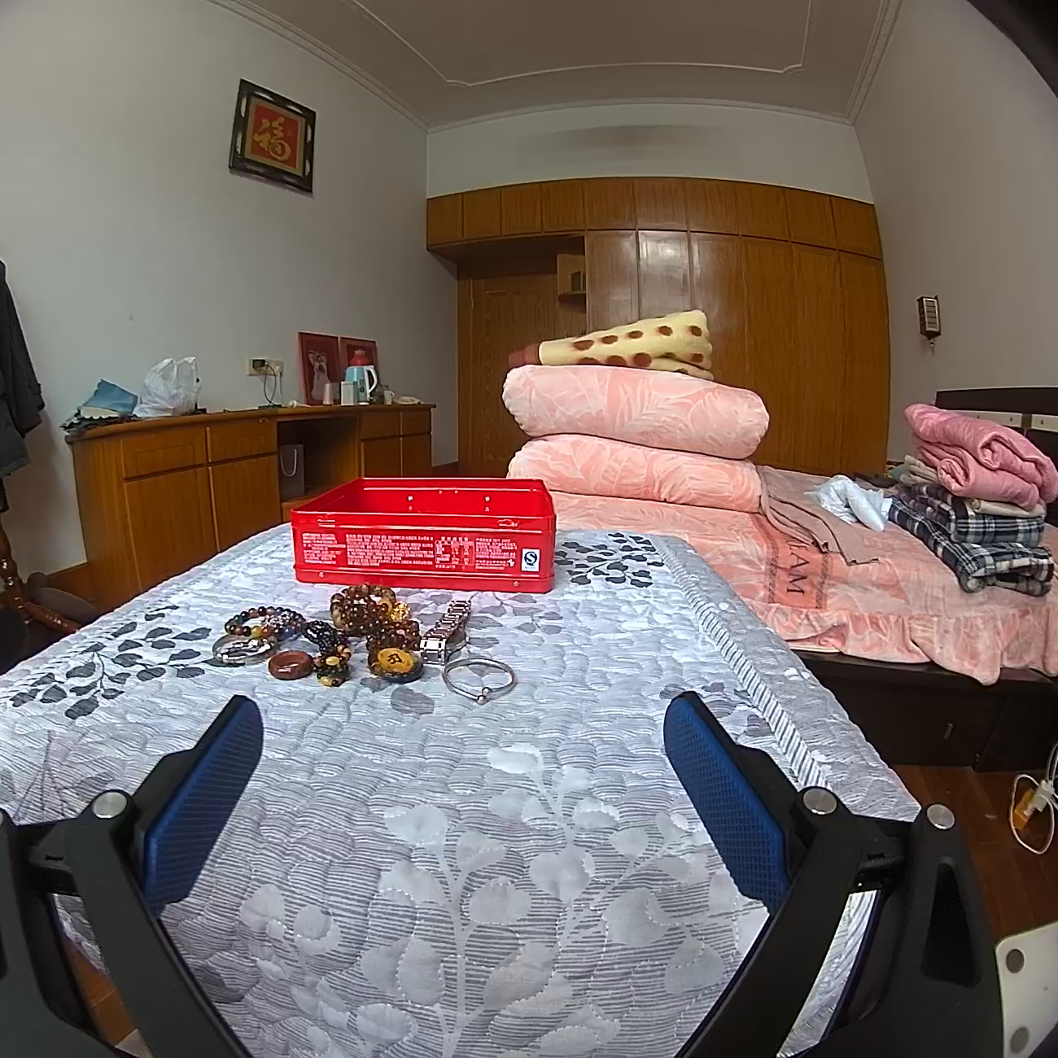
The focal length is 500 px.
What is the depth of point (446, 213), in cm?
347.2
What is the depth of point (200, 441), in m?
1.636
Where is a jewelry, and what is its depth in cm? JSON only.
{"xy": [334, 637], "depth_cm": 33.0}
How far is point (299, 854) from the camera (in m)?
0.158
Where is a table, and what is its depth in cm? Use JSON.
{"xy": [544, 854], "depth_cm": 16.2}
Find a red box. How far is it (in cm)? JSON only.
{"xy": [423, 532], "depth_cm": 43.0}
